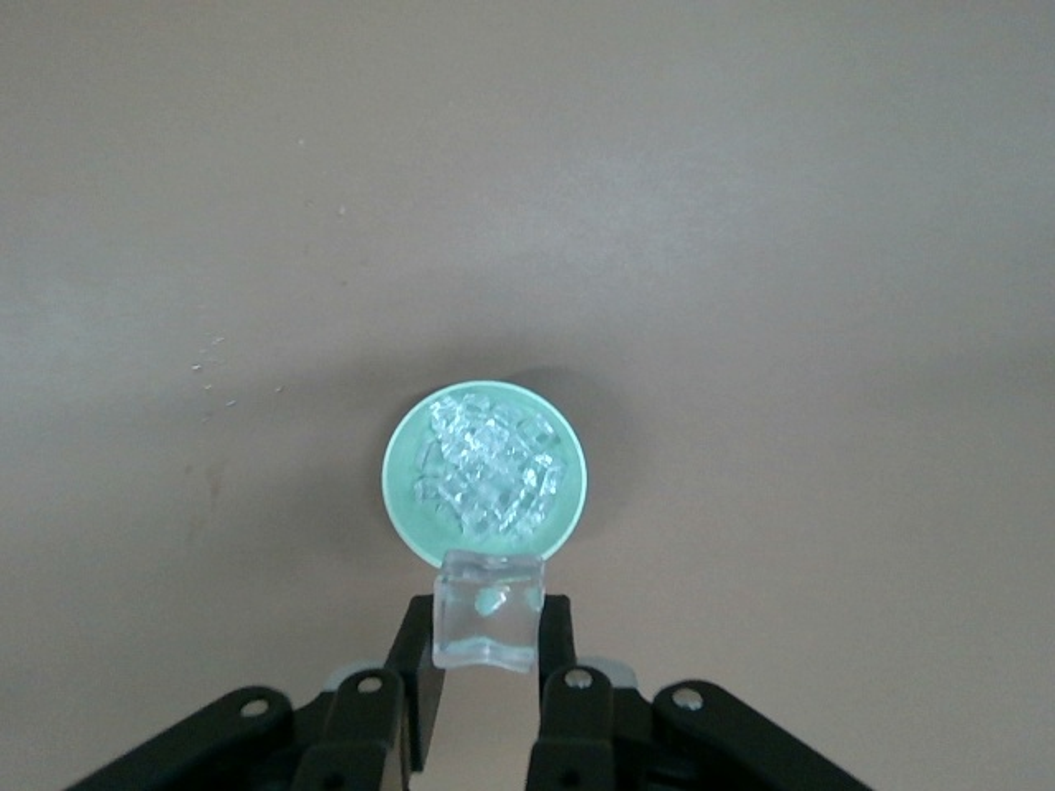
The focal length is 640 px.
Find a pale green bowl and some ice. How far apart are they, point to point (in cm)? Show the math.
Pale green bowl: at (426, 534), depth ≈ 44.7 cm
Ice: at (488, 597), depth ≈ 14.3 cm
Gap across the image ≈ 8.2 cm
Depth gap = 44.7 - 14.3 = 30.4 cm
Straight-line distance = sqrt(gap across the image^2 + depth gap^2) = sqrt(8.2^2 + 30.4^2) = 31.5 cm
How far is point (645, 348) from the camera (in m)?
0.464
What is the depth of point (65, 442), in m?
0.468
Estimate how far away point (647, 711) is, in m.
0.114
